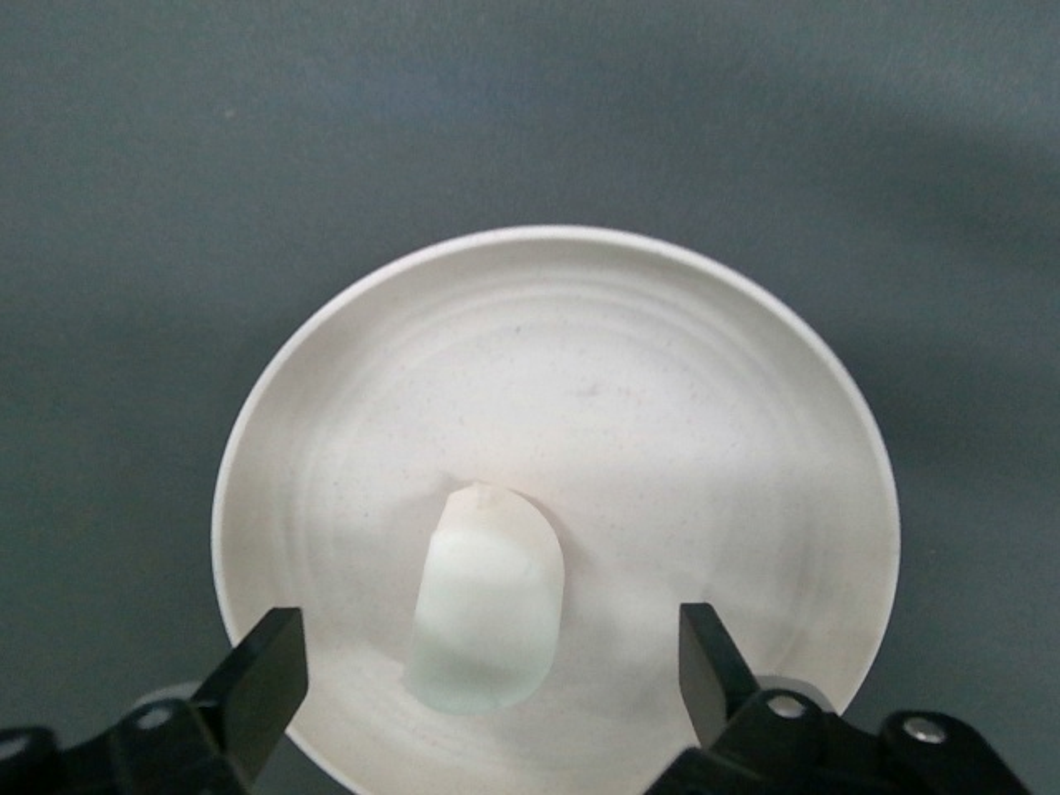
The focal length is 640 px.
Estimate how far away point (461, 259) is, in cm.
17.3
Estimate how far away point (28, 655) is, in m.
0.23
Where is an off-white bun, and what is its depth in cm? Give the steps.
Pixel: (489, 605)
Opposite edges: (467, 713), (514, 494)
Span in pixels = √((514 - 467)² + (713 - 494)²) = 224 px
True span ≈ 6.6 cm
Distance from the camera = focal length · true span / span in pixels = 640 · 6.6 / 224 = 18.9 cm
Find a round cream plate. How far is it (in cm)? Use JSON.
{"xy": [580, 381], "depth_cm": 19.6}
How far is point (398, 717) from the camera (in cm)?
21.4
